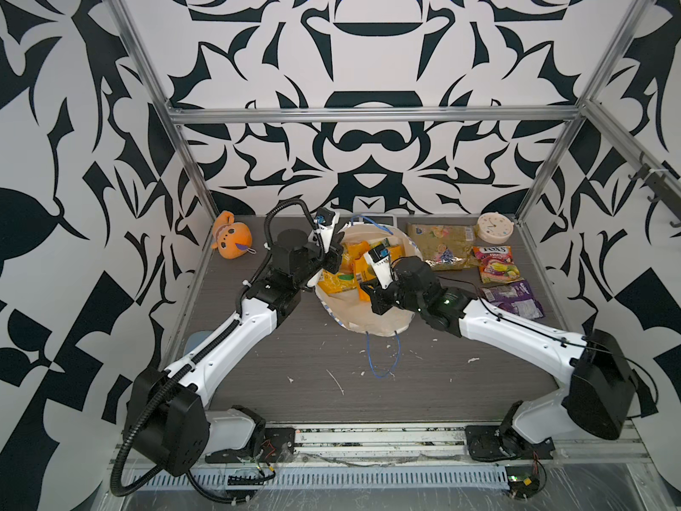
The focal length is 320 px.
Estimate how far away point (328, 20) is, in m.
0.784
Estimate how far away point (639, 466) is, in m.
0.729
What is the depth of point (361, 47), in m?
0.829
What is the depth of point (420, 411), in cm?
80.7
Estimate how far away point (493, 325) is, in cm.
52.7
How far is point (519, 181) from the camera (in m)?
1.157
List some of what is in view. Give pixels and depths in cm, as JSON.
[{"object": "aluminium base rail", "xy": [347, 456], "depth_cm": 74.2}, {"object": "pink round timer clock", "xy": [494, 228], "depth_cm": 116.8}, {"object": "orange plush toy", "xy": [232, 238], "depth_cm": 105.2}]
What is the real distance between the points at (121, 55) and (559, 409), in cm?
119.5
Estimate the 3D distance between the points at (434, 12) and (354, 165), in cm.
48.0
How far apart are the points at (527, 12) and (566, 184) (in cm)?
51.8
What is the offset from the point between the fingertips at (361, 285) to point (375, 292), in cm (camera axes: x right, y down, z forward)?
2.8, 0.4, -11.0
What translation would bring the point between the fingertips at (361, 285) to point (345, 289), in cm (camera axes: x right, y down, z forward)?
-4.7, 3.7, 20.1
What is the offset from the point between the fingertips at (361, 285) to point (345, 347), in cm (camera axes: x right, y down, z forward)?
-4.2, 18.8, 10.6
